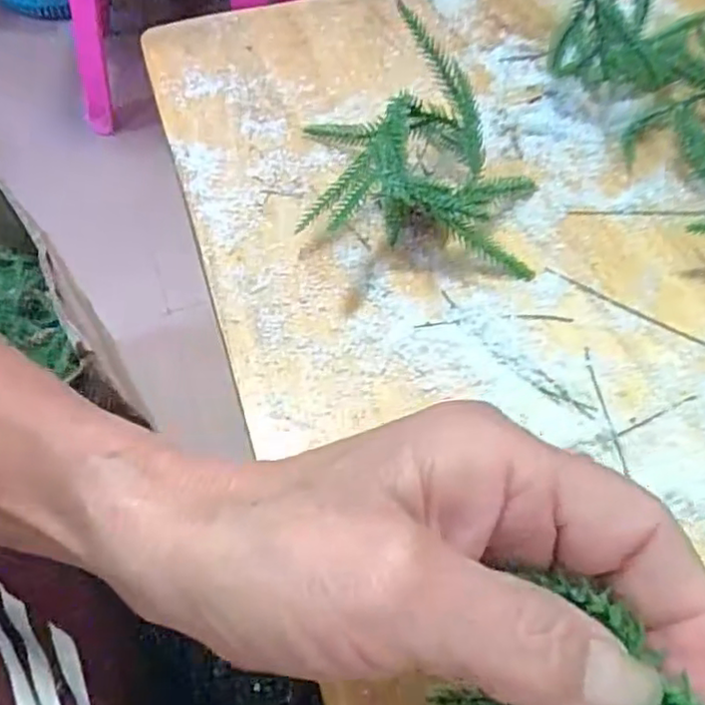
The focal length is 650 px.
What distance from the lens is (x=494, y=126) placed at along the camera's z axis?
380 millimetres

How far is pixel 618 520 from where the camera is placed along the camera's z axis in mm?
136

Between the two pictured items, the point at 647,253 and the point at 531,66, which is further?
the point at 531,66

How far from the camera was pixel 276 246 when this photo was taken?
12.91 inches

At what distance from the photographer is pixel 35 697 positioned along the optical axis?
0.885ft

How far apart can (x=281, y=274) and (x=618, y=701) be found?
0.234m

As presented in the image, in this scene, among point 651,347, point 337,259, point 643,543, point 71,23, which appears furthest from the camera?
point 71,23

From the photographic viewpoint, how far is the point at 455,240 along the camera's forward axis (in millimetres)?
316

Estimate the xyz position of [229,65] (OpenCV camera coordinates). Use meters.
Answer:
(-0.079, -0.185, 0.413)

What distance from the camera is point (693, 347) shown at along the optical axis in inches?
11.53

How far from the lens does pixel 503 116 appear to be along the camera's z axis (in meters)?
0.384

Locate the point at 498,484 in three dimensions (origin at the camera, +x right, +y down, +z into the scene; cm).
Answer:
(3.0, 2.7, 13.5)

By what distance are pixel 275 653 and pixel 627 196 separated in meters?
0.308

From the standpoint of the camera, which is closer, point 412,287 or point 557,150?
point 412,287

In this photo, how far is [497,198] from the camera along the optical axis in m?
0.329

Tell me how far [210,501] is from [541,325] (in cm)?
20.1

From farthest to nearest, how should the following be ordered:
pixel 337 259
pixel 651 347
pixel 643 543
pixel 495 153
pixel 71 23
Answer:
pixel 71 23 > pixel 495 153 > pixel 337 259 > pixel 651 347 > pixel 643 543

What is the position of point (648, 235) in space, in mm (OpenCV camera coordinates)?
(151, -60, 333)

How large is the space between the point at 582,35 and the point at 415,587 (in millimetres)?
337

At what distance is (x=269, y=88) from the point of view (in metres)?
0.396

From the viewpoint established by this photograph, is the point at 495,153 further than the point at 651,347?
Yes

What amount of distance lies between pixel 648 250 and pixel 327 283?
0.531 ft

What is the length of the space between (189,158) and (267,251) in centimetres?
8.5
